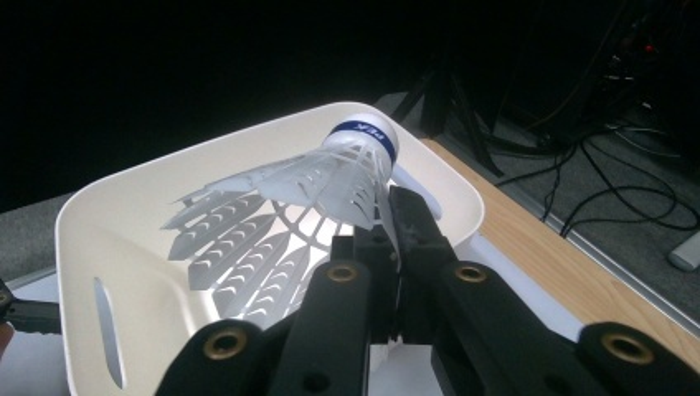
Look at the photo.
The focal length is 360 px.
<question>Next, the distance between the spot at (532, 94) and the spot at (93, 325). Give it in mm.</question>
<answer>1463 millimeters</answer>
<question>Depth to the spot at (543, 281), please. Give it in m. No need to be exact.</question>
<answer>0.40 meters</answer>
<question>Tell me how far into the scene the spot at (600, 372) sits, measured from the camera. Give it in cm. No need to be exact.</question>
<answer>5 centimeters</answer>
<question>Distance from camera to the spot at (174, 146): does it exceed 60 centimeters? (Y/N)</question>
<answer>Y</answer>
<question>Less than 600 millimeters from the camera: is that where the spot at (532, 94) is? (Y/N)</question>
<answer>N</answer>
